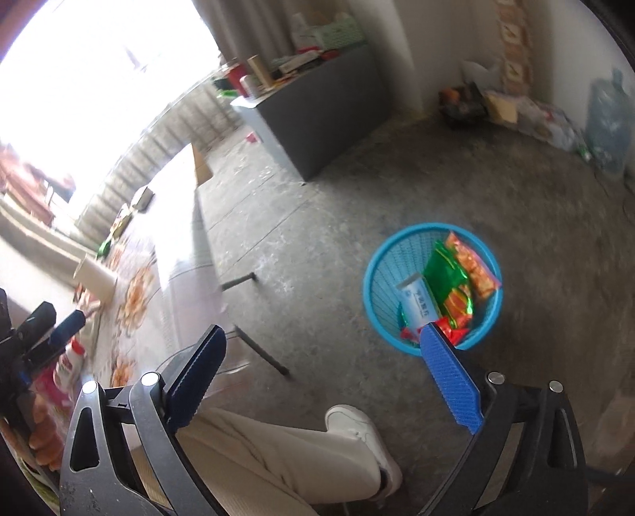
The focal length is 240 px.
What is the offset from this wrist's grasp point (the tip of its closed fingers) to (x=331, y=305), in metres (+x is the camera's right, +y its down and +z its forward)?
(0.019, 0.088, 0.556)

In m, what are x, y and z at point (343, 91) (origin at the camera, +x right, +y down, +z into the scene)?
(0.074, -0.680, 0.806)

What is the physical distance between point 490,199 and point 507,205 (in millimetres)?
63

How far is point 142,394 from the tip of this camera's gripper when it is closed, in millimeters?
97

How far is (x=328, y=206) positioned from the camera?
0.873 metres

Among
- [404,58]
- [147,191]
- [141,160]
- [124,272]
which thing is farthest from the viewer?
[141,160]

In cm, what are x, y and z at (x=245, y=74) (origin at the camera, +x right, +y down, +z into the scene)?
(-32.2, -75.6, 73.7)

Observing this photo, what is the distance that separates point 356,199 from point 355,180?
100 millimetres

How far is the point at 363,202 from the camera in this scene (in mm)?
818

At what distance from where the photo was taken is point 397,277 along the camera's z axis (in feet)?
1.738

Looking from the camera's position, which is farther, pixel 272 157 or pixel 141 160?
pixel 141 160

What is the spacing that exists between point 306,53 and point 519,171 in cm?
92.5

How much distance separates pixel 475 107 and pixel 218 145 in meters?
1.879

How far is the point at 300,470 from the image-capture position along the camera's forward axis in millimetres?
245

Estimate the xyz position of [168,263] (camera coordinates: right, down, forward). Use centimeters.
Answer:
(-20.4, 0.3, 27.4)

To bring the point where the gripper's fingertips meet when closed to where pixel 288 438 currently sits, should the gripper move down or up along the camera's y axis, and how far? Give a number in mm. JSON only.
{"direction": "down", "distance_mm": 216}

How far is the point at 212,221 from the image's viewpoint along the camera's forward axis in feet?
3.792

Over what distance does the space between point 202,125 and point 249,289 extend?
1685 millimetres

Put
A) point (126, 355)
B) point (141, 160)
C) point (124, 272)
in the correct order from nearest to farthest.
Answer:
point (126, 355) < point (124, 272) < point (141, 160)

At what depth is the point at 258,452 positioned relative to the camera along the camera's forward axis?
9.05 inches

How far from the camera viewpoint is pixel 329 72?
2.379ft

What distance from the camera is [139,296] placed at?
0.278 metres

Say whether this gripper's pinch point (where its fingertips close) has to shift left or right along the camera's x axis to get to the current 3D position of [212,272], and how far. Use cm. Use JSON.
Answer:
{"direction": "left", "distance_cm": 13.1}

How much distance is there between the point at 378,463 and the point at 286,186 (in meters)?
1.039

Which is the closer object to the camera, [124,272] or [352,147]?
[124,272]

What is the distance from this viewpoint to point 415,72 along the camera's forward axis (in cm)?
75.8

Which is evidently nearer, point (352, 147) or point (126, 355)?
point (126, 355)
